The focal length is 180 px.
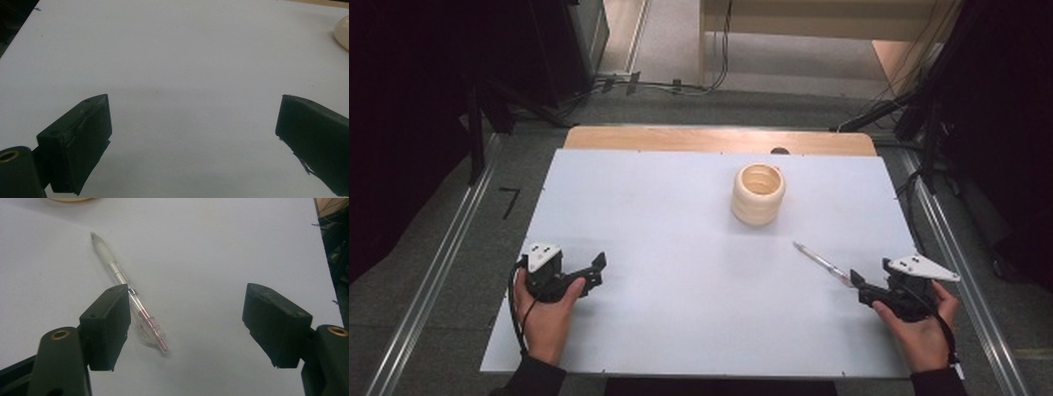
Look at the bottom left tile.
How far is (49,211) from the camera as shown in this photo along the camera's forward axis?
0.216m

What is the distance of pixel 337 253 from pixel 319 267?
1.398m

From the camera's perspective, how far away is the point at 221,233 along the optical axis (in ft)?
0.724

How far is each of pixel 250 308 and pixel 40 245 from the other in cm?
21.4

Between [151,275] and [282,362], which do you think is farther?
[151,275]

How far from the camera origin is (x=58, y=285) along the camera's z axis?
165 mm

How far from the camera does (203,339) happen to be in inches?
5.84

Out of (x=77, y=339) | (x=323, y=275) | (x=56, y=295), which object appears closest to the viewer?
(x=77, y=339)

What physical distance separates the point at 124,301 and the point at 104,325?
0.026 meters

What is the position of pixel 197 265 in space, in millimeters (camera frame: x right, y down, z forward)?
(24, -34, 191)

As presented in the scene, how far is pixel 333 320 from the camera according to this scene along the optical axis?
0.548ft

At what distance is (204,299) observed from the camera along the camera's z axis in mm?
169

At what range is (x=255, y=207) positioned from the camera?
10.03 inches

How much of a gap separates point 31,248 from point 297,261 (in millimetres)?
293

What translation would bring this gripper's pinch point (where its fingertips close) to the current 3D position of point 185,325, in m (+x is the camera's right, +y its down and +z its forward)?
(0.001, 0.018, 0.042)

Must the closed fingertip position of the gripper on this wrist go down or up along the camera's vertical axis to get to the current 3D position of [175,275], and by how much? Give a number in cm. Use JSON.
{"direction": "up", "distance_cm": 2.8}

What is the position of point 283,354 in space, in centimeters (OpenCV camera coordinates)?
(4.5, 2.4, 7.4)

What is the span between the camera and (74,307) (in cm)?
15.5

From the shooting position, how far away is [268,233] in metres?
0.227

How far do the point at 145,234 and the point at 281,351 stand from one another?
0.183 metres

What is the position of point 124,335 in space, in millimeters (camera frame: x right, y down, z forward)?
(-25, 19, 91)

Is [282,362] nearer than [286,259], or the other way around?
[282,362]

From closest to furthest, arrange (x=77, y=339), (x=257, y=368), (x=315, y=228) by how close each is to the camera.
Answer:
(x=77, y=339) < (x=257, y=368) < (x=315, y=228)

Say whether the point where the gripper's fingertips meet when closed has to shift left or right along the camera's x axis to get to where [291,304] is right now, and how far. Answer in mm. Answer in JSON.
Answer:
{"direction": "right", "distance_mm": 42}

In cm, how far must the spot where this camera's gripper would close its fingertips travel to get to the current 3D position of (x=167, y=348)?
4.7

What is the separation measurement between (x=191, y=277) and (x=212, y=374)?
0.093m

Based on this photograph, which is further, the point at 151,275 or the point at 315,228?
the point at 315,228
